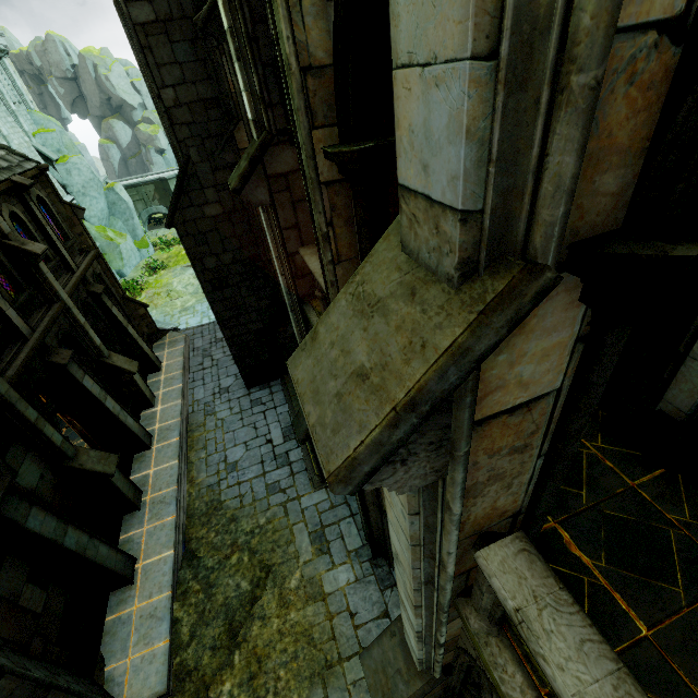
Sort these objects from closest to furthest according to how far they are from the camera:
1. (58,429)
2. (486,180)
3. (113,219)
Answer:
(486,180), (58,429), (113,219)

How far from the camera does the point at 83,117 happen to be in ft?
192

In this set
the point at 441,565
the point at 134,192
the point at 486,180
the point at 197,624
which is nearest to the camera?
the point at 486,180

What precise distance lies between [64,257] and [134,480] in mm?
8918

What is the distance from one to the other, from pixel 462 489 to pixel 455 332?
1017 millimetres

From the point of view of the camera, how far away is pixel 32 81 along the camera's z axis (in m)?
59.2

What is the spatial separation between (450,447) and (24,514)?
1011 centimetres

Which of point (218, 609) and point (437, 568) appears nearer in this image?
point (437, 568)

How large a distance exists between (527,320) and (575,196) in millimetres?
453

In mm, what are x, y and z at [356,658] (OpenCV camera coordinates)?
(165, 7191, 8117)

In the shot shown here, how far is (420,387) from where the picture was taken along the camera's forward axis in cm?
129

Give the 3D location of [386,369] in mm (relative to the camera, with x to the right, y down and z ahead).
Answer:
(155, 83, 1438)

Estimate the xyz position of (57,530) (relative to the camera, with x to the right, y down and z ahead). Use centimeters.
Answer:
(-685, 426, 820)

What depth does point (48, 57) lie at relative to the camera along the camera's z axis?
52562 millimetres

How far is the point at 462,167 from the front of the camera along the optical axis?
107 centimetres

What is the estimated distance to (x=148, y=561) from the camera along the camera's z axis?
1020 cm

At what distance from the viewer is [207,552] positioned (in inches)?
412

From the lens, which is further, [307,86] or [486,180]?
[307,86]

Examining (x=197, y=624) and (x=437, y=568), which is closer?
(x=437, y=568)

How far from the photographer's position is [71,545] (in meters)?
8.39

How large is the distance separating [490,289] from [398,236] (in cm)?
68

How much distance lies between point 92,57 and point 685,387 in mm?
77716

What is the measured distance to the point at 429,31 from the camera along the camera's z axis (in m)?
1.01
